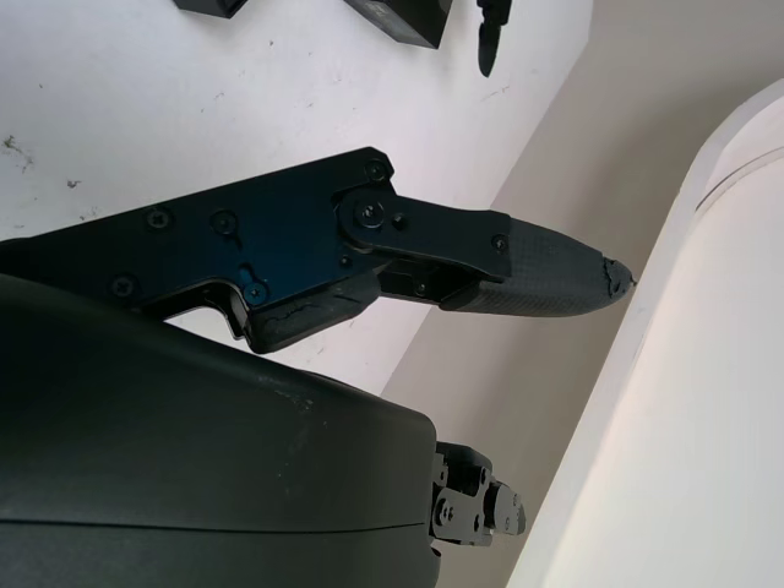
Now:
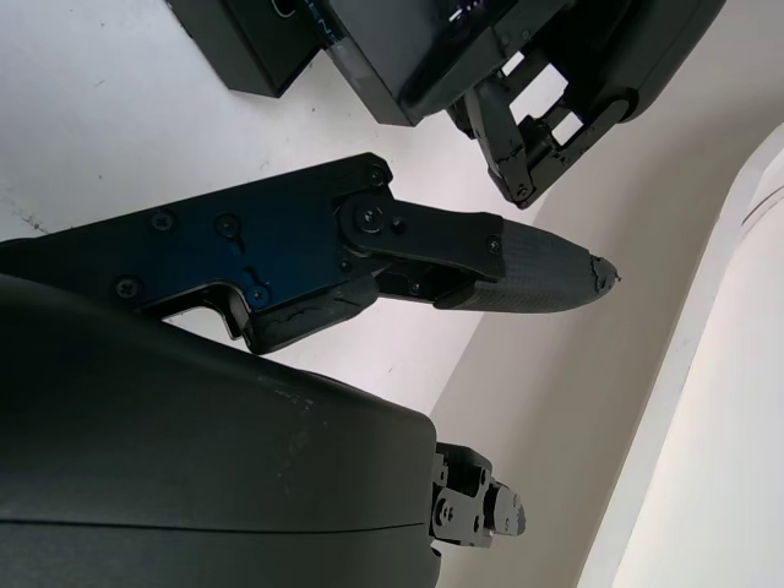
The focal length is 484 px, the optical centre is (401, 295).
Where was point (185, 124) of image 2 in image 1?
[132, 40]
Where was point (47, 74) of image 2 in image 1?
out of view
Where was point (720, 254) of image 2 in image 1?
[678, 227]
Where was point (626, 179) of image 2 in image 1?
[594, 153]
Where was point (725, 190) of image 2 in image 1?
[688, 168]
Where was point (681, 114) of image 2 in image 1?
[650, 91]
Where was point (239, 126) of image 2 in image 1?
[191, 51]
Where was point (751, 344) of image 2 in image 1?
[703, 317]
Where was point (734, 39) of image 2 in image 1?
[704, 19]
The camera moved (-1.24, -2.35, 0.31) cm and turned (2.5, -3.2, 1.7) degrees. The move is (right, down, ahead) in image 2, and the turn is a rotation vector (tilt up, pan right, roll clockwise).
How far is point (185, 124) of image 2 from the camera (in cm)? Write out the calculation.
Same point in image 1: (132, 40)
Lens distortion: small
With the camera's turn undone = (132, 40) rotated by (-2.5, 3.2, -1.7) degrees = (165, 80)
Parallax in y = 80 - 124 = -44 px
Pixels from centre = 80 - 295 = -215 px
Depth = (focal length · move down - pixels from centre · move ahead) / parallax = (484 · (-2.35) - (-215) · 0.31) / (-44) = (-1137.4 - (-66.65)) / (-44) = -1070.75 / (-44) = 24.3 cm
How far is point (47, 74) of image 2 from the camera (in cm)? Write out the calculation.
Same point in image 1: out of view, so can't triangulate
Estimated depth ≈ 18.5 cm
